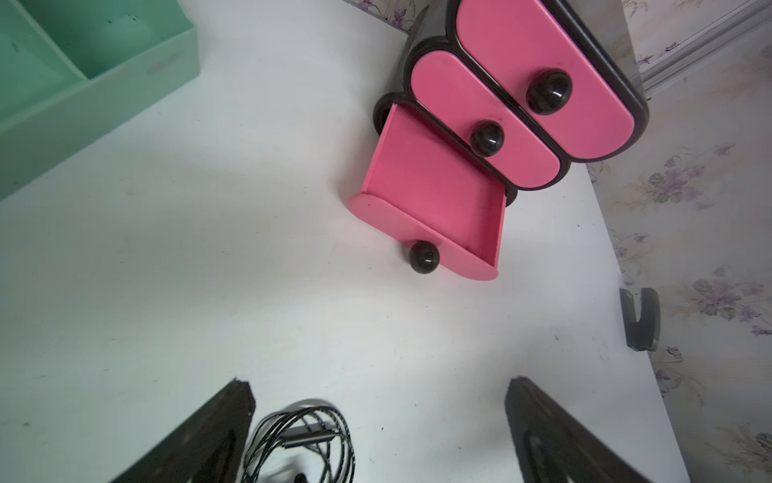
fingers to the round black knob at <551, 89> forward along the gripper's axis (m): 0.16
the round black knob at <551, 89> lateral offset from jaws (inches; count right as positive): +5
